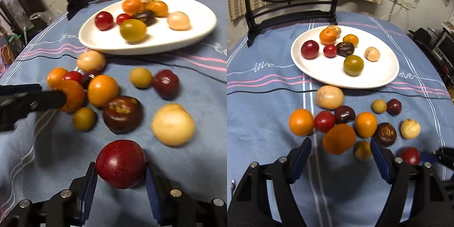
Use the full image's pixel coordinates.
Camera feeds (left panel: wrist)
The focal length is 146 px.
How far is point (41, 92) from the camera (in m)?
0.111
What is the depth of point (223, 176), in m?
0.103
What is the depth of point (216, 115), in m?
0.126
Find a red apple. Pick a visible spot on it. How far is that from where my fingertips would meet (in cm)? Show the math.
Where the fingertips would meet: at (123, 169), depth ~ 12.9 cm
Red apple: at (120, 162), depth ~ 9.9 cm
Forward = object depth - fingertip depth = 9.9 - 12.9 = -3.0 cm
Right of the fingertips ~ -0.2 cm
Down from the fingertips ~ -1.3 cm
Total distance = sqrt(forward**2 + right**2 + down**2) = sqrt((-3.0)**2 + (-0.2)**2 + (-1.3)**2) = 3.3 cm
